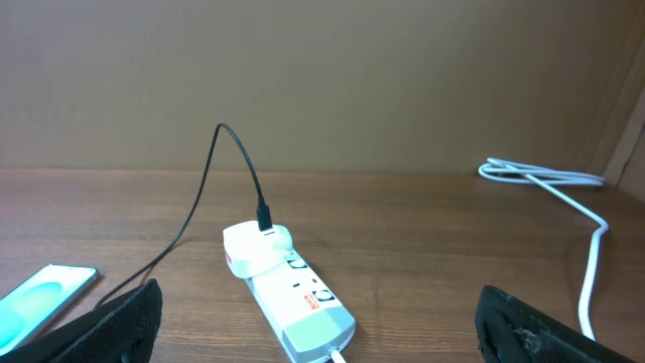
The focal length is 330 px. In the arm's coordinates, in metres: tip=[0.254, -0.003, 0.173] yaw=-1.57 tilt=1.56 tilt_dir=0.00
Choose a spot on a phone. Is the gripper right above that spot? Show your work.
Phone: pixel (41, 297)
Spot straight below the gripper: below the image
Error right in the image: about -0.281 m
Error up in the image: about 0.175 m
Image right, in the arm's axes = (cos(yaw), sin(yaw)) = (cos(-1.57), sin(-1.57)) = (0.001, -1.000)
Image up, in the arm's axes = (-sin(yaw), cos(yaw)) = (1.000, 0.001)
Move = error right * image right + error up * image up = -0.281 * (0.001, -1.000) + 0.175 * (1.000, 0.001) = (0.175, 0.281) m
Goal = tip + move = (0.254, -0.003) + (0.175, 0.281) = (0.429, 0.278) m
Distance to move = sqrt(0.175^2 + 0.281^2) = 0.331 m
Lined up (within 0.02 m)? 0.331 >= 0.02, so no
